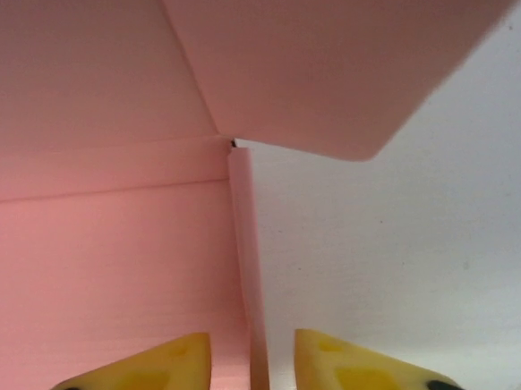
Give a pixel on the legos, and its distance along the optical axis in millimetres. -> Not found
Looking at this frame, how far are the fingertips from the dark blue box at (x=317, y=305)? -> No dark blue box in this image
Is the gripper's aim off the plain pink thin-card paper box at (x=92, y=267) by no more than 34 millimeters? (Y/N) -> N
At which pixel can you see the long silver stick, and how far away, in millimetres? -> Long silver stick not visible
